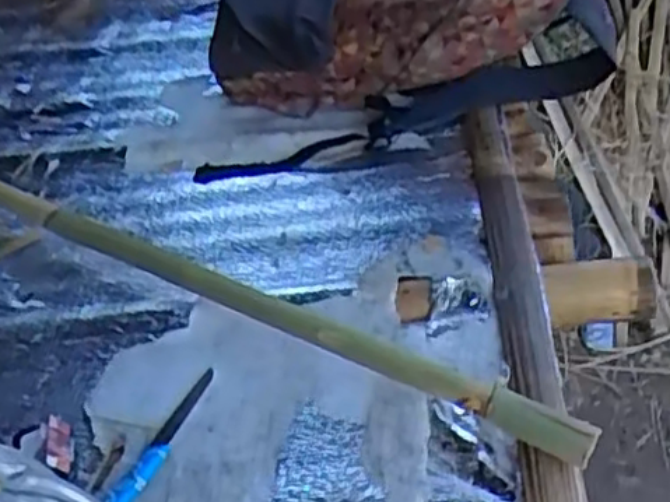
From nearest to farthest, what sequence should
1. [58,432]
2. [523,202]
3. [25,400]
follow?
[58,432]
[25,400]
[523,202]

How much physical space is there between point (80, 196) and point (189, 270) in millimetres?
240

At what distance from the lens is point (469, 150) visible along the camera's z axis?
93.9cm

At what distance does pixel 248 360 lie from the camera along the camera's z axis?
75.2cm

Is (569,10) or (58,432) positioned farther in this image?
(569,10)

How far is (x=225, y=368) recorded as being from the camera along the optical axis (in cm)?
75.3

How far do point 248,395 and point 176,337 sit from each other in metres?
0.100

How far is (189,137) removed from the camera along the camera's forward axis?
3.438 ft

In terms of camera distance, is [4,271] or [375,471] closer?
[375,471]

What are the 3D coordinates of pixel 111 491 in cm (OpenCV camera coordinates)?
(-16.6, 18.2, 67.9)

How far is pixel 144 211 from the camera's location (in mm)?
960

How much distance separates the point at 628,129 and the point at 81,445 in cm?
126.5

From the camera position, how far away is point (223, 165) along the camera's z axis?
3.228 feet

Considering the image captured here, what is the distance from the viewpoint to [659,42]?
1.797 metres

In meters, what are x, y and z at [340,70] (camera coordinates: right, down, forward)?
(0.009, -0.200, 0.990)

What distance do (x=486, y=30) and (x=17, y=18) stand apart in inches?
27.73

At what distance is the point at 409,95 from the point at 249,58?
0.192 m

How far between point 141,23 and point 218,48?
20.8 cm

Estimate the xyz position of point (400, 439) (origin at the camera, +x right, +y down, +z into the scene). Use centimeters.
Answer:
(5.2, 14.8, 67.5)

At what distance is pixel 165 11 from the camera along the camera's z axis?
4.129ft

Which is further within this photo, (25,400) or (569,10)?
(569,10)

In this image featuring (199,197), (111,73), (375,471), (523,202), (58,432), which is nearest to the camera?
(375,471)

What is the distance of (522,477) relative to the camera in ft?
2.027
